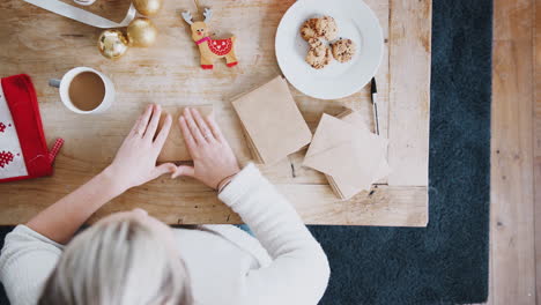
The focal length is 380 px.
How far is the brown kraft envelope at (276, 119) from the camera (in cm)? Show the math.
Edges: (254, 88), (287, 156)
Physical size ≈ 16.0 cm
Size in pixels = sqrt((287 - 254)^2 + (156 - 88)^2) = 76 px
Distance from the camera = focal length * physical size / size in pixels = 380 * 16.0 / 76 = 80.0 cm
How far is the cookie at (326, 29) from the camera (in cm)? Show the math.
Edges: (327, 15), (327, 40)
Physical size ≈ 5.2 cm
Size in pixels = 40 - 15 = 25 px
Distance from the camera = focal length * physical size / size in pixels = 380 * 5.2 / 25 = 79.0 cm
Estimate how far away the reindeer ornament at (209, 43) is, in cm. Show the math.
Edges: (205, 7), (229, 66)
Physical size ≈ 13.5 cm
Size in pixels = sqrt((229 - 205)^2 + (66 - 7)^2) = 64 px
Distance from the camera = focal length * physical size / size in pixels = 380 * 13.5 / 64 = 80.2 cm
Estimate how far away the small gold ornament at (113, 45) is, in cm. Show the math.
Edges: (98, 43), (128, 43)
Physical size ≈ 6.2 cm
Size in pixels = 128 - 98 = 30 px
Distance from the camera = focal length * physical size / size in pixels = 380 * 6.2 / 30 = 78.5 cm
